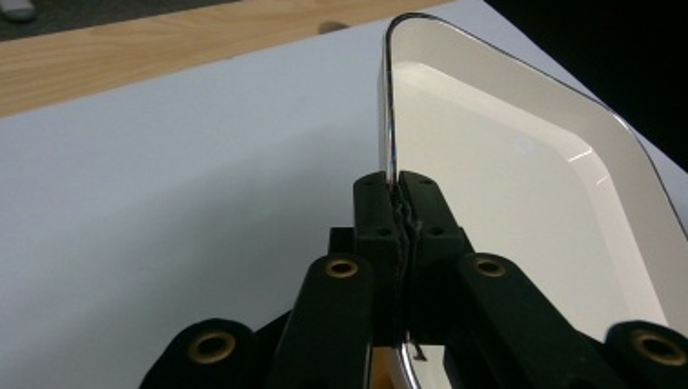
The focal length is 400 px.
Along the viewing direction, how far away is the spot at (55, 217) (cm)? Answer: 24.2
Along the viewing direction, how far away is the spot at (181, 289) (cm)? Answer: 23.9
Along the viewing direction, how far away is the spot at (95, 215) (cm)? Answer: 24.9
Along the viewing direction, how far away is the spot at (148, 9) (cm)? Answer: 123.9
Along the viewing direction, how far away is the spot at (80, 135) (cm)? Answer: 27.6
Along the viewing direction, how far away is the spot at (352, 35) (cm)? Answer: 43.1
